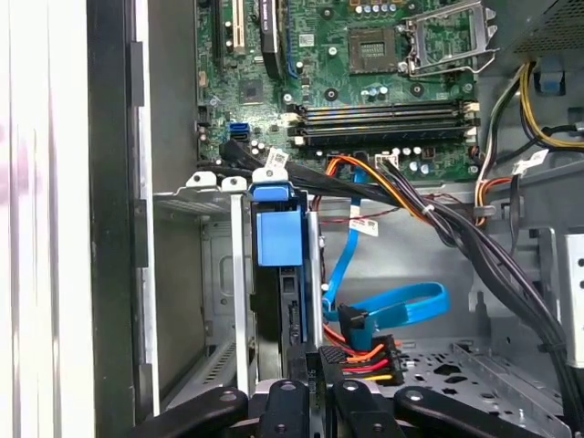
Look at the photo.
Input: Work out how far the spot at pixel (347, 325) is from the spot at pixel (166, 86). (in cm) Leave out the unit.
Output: 19.2
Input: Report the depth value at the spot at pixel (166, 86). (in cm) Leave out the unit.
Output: 24.3
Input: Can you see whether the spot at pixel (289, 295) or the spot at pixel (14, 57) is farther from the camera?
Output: spot at pixel (14, 57)
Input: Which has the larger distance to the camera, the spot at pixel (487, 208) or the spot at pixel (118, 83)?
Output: spot at pixel (487, 208)
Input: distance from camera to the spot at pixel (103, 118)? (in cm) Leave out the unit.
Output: 16.5
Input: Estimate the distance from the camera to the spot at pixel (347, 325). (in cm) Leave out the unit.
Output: 18.5
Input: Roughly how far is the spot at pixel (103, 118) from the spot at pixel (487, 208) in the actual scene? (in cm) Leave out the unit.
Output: 26.7
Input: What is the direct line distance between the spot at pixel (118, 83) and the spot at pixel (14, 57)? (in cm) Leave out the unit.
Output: 29.2
